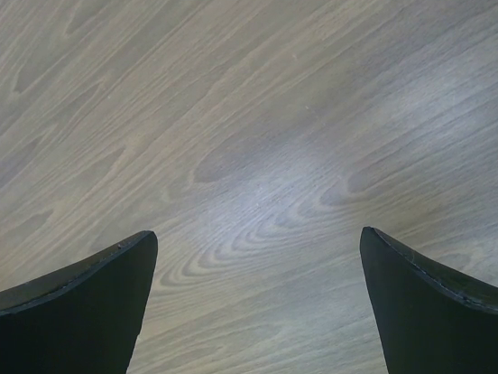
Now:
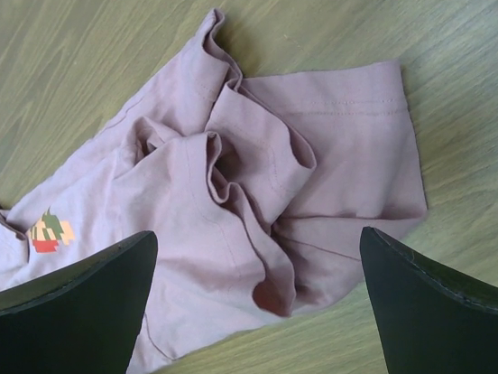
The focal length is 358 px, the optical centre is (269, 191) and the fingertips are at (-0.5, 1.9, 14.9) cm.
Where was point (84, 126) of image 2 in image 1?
[105, 154]
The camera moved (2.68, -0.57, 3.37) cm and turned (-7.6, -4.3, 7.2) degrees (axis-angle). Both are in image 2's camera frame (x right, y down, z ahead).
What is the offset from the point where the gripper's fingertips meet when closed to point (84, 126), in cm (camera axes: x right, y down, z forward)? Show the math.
Same point in image 1: (105, 154)
Lens distortion: small
Without the rotation = (105, 154) rotated by (7.6, 4.3, -7.2) degrees = (128, 126)
Disparity in x = 128 - 84 = 44 px
Pixels from centre = 128 - 269 = -141 px
Depth = (focal length · move right - pixels from centre · move ahead) / disparity = (358 · 2.68 - (-141) · 3.37) / 44 = (959.44 - (-475.17)) / 44 = 1434.61 / 44 = 32.6 cm
Right of the camera ≈ -17.1 cm
Down from the camera ≈ -5.9 cm
From the fingertips = (right, down, depth) - fingertips = (-17.1, -5.9, 32.6) - (-0.5, 1.9, 14.9) = (-16.6, -7.8, 17.7) cm
Would the fingertips close on that exact spot? no
